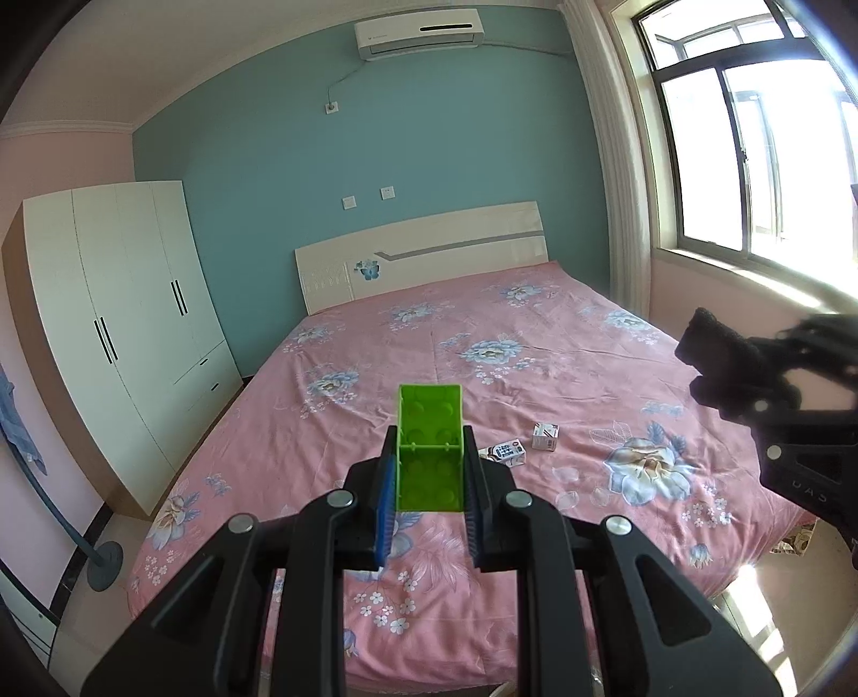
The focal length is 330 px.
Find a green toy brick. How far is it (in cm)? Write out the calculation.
Position in the image: (430, 449)
Endpoints: (430, 384), (430, 511)
Span in pixels = 511 − 384 = 127 px
True span ≈ 4.2 cm
Depth = focal length × true span / span in pixels = 330 × 4.2 / 127 = 10.9 cm
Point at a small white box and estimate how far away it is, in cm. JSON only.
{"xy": [546, 434], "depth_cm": 68.8}
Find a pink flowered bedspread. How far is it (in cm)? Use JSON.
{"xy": [534, 347], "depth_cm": 115.3}
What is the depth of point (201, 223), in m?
2.030
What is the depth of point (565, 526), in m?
0.067
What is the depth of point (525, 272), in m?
2.054
